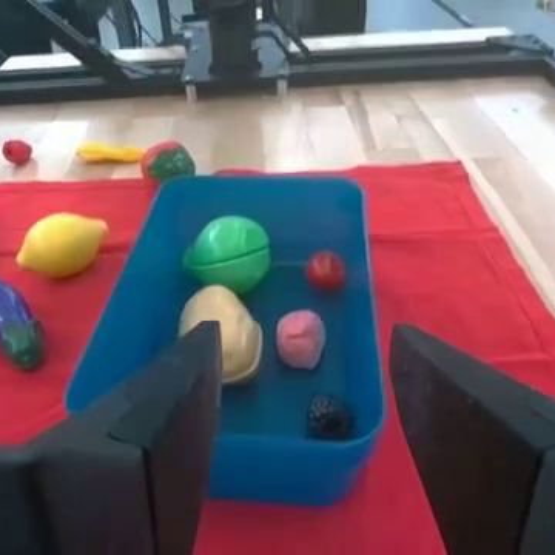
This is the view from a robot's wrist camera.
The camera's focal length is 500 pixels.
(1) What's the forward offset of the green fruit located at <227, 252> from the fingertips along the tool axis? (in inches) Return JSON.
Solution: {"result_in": 7.4}
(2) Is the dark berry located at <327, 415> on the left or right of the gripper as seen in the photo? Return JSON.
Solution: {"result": "right"}
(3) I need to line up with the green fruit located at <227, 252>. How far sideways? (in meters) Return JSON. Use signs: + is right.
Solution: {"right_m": -0.030}
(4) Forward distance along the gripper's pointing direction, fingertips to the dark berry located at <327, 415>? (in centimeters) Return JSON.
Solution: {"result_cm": 10.7}
